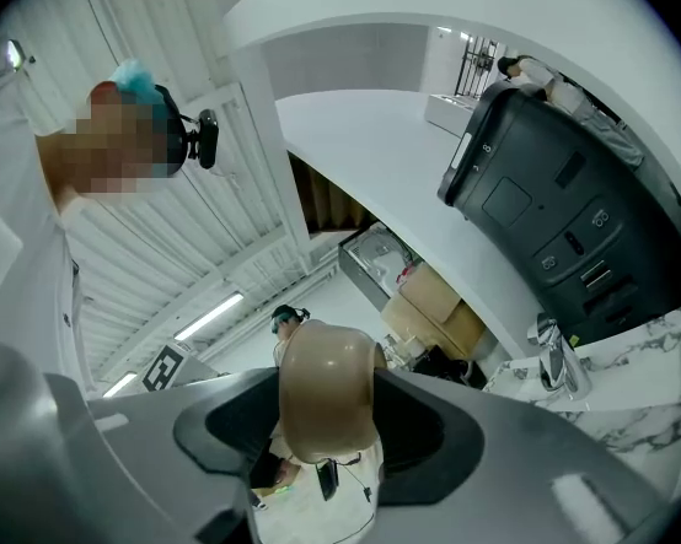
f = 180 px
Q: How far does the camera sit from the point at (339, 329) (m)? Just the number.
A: 0.118
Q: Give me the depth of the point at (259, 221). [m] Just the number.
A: 2.135
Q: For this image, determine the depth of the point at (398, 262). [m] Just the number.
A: 1.741
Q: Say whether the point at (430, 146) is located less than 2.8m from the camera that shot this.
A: Yes.
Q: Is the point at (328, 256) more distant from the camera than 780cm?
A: No.
